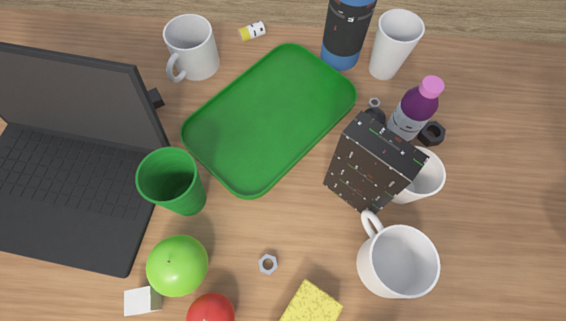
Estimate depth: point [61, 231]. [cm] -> 48.0cm
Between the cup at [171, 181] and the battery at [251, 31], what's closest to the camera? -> The cup
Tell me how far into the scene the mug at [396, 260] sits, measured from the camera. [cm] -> 47.4cm
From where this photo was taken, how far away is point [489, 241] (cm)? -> 49.1cm
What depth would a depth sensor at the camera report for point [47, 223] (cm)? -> 48.4cm
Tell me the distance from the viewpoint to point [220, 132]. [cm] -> 55.9cm
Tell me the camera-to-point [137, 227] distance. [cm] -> 48.3cm
